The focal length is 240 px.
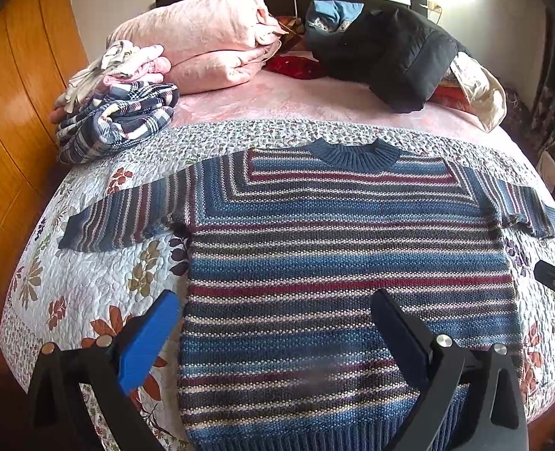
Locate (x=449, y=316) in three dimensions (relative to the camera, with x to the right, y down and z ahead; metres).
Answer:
(0.234, 0.122, 0.237)

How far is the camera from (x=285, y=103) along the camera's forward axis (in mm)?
614

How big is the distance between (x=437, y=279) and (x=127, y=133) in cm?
72.9

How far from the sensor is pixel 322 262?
0.305m

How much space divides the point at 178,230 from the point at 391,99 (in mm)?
608

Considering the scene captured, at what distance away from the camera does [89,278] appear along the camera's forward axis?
0.316m

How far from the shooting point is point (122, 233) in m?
0.363

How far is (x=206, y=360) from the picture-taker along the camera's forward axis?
0.234 m

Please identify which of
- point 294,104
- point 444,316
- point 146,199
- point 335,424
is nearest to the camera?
point 335,424

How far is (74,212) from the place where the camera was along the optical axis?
42.7 centimetres

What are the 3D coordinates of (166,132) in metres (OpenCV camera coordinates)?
(-0.312, -0.264, 0.572)

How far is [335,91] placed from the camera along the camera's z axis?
0.663 meters

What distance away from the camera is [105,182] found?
18.44 inches

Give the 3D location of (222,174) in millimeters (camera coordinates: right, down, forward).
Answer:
(-101, -94, 418)

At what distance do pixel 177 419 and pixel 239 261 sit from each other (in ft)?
0.771

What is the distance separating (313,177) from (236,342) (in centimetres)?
28.8

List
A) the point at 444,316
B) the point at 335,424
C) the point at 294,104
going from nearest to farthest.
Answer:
the point at 335,424
the point at 444,316
the point at 294,104

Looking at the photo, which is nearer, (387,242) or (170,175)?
(387,242)

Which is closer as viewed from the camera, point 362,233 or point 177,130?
point 362,233

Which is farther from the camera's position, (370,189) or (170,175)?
(170,175)

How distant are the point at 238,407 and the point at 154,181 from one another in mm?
434

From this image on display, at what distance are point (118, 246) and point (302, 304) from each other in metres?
0.326

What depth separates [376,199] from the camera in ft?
1.200
